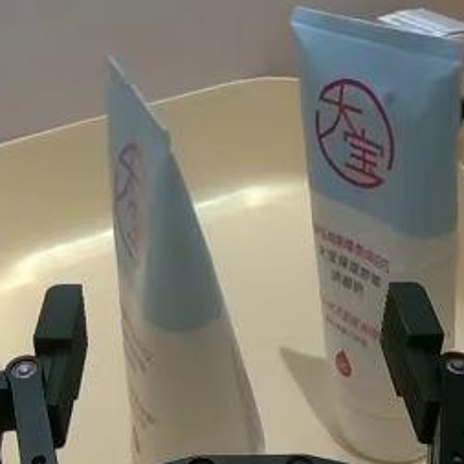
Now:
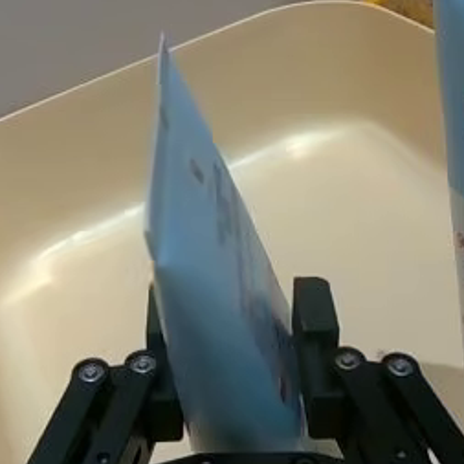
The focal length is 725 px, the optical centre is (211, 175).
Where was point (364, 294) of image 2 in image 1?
[279, 307]
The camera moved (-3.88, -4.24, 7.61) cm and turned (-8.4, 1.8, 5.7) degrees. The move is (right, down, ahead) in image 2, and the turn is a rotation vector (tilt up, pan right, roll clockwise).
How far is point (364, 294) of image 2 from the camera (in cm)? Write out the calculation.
Match in image 1: (279, 307)
Lens distortion: small
Without the rotation = (279, 307) rotated by (8.4, -1.8, -5.7) degrees = (263, 193)
Disparity in x = 263 - 364 = -101 px
Pixels from centre = 263 - 211 = 52 px
Depth = (focal length × move right - pixels from centre × move ahead) / disparity = (725 × (-3.88) - 52 × 7.61) / (-101) = (-2813 - 395.72) / (-101) = -3208.72 / (-101) = 31.8 cm
